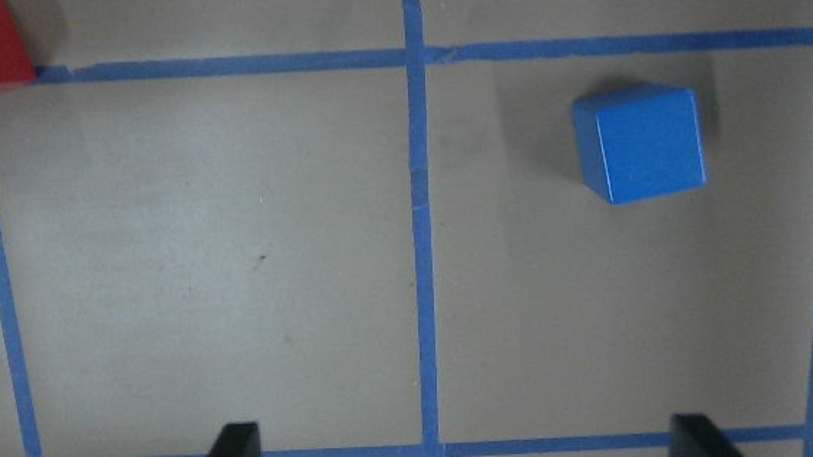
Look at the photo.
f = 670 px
Query: Along the tool's pointing axis, how far past the tip is the blue block?
Result: 177mm
Query: left or right for the blue block
Result: Right
Query: Vertical offset of the blue block w.r.t. gripper axis, tool frame.
Result: Up: 66mm
